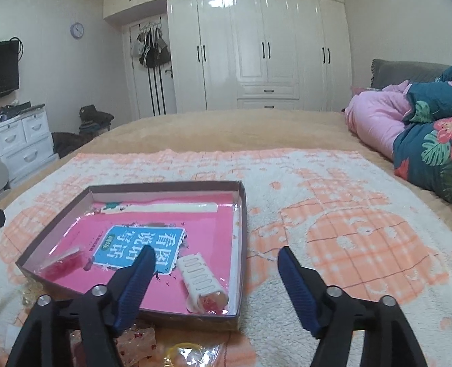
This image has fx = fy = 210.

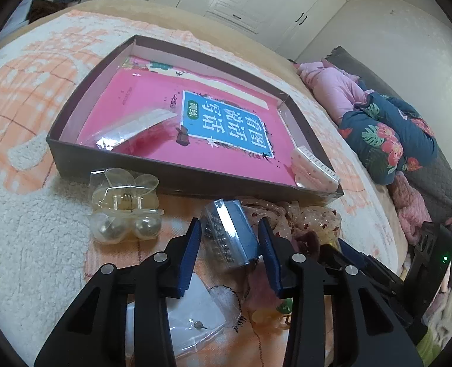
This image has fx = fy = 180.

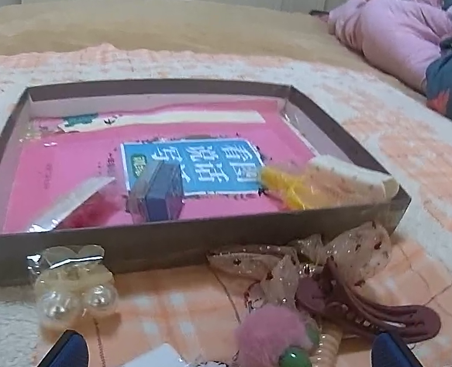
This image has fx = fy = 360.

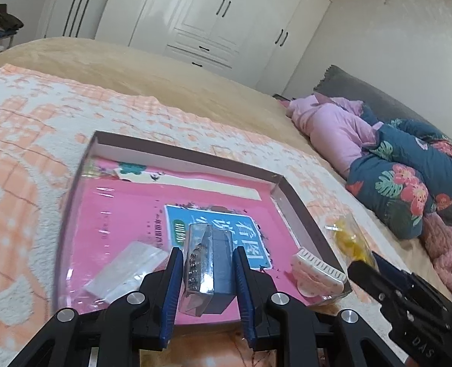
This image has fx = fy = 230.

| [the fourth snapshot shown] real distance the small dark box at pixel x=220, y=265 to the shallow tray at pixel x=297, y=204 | 28 centimeters. |
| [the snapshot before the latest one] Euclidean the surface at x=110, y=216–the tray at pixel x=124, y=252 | 6 centimeters. |
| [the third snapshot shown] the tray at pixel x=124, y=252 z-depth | 19 centimeters. |
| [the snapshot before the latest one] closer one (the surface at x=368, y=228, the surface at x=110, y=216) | The surface at x=368, y=228. |
